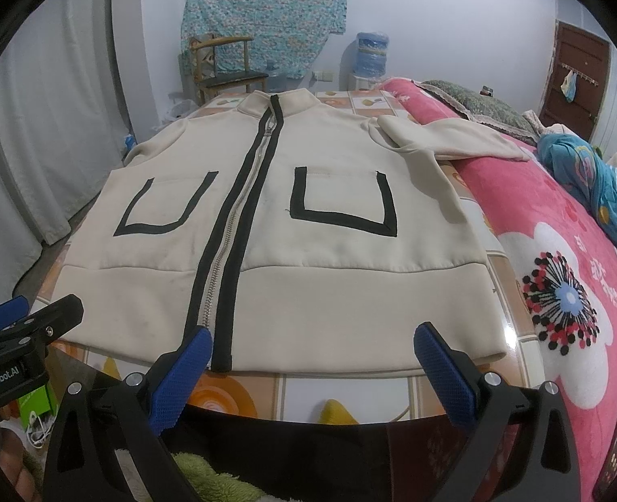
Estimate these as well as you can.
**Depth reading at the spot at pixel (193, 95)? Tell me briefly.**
Roughly 65.9 inches from the viewpoint.

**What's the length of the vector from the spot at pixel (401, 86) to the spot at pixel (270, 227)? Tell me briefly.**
29.9 inches

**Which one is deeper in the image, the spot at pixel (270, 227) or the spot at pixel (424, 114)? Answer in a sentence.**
The spot at pixel (424, 114) is the more distant one.

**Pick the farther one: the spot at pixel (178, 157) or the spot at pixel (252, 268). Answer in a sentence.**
That would be the spot at pixel (178, 157).

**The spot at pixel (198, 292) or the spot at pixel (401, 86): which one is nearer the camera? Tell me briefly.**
The spot at pixel (198, 292).

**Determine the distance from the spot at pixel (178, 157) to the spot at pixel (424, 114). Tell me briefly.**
Straight line: 22.1 inches.

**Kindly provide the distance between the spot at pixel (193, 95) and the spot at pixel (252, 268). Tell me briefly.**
Estimated: 86.9 inches.

